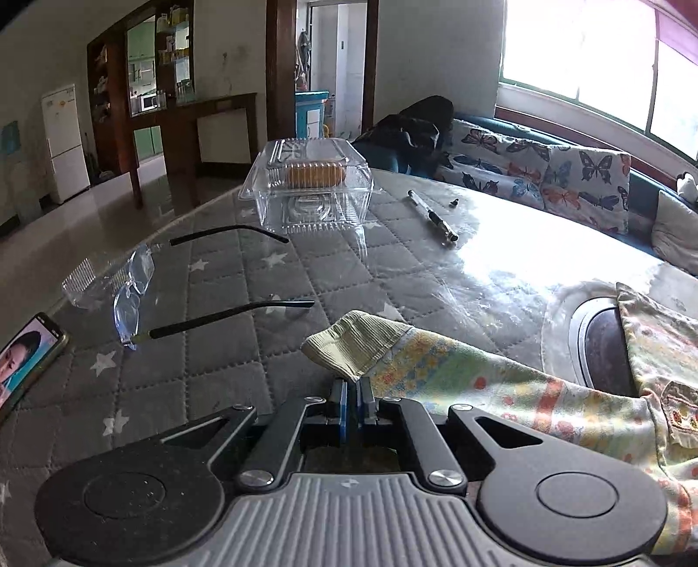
Input: By what amount is point x=412, y=171 deeper than point x=460, y=334? Report lengths in inches. Return JSON.
Output: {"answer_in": 45.3}
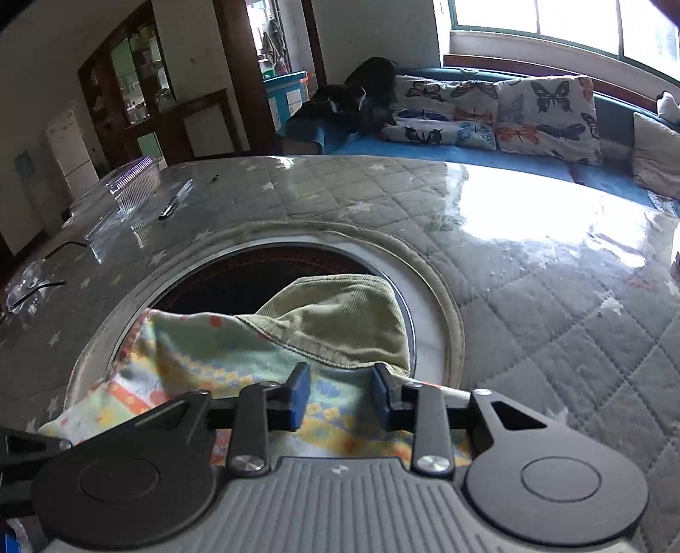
Input: By what amount is point x=254, y=132 deeper than point x=194, y=439? Report lengths in inches. Return JSON.
Output: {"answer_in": 92.2}
